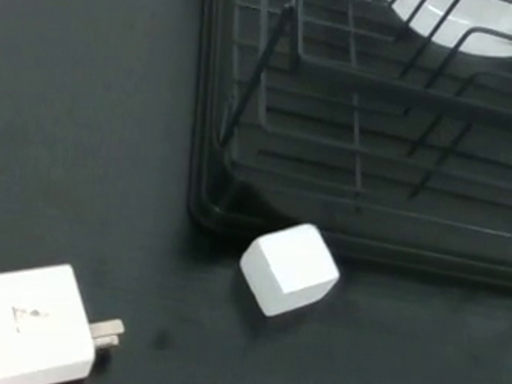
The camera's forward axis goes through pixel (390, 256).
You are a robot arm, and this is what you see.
Determine the 3D coordinates of the charger in the camera frame, defined as x forward, y left, z up, and express them in inches. Answer: [15.4, 6.0, -1.2]
